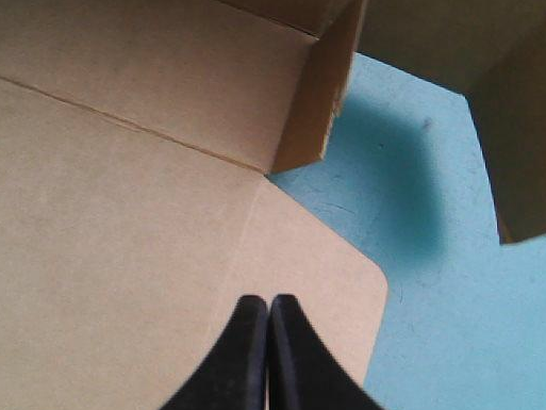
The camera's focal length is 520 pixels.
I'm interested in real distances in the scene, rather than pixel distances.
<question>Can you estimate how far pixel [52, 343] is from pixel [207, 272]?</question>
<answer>3.7 inches.</answer>
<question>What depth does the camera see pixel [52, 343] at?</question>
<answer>11.7 inches.</answer>
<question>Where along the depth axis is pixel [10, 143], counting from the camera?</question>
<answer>12.3 inches.</answer>
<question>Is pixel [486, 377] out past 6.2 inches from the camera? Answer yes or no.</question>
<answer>Yes.</answer>
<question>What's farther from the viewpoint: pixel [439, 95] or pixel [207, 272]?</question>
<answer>Pixel [439, 95].</answer>
